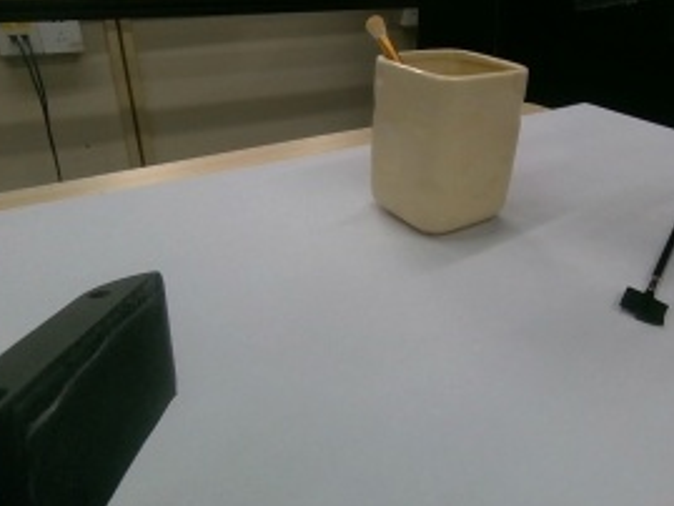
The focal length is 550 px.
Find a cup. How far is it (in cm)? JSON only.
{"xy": [449, 96], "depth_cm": 32.7}
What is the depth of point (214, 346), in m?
0.272
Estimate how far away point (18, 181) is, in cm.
133.2
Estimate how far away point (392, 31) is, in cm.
183.6
